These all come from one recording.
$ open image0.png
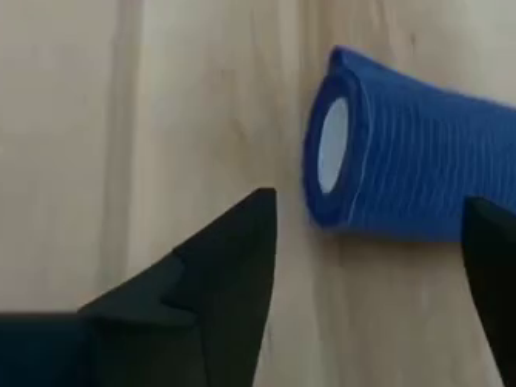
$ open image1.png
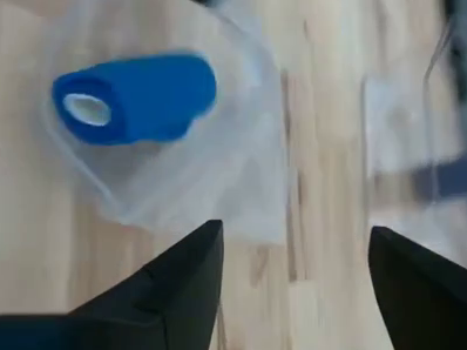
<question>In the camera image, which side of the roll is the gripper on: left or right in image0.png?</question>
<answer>left</answer>
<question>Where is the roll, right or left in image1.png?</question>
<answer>left</answer>
